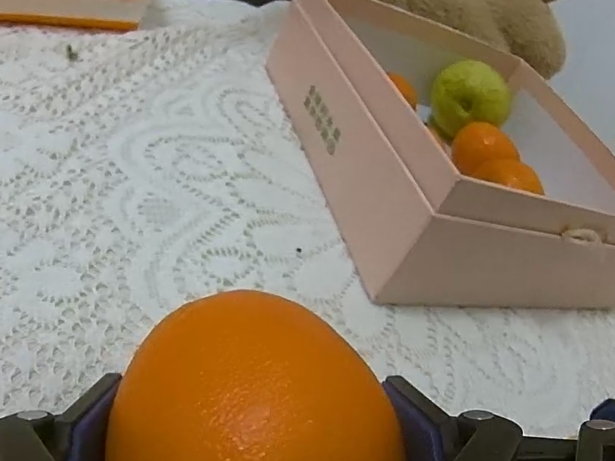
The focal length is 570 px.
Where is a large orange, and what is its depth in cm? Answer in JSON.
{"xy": [255, 427], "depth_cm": 9.2}
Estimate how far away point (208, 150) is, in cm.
26.5
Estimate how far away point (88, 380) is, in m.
0.16
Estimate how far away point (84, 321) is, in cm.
17.6
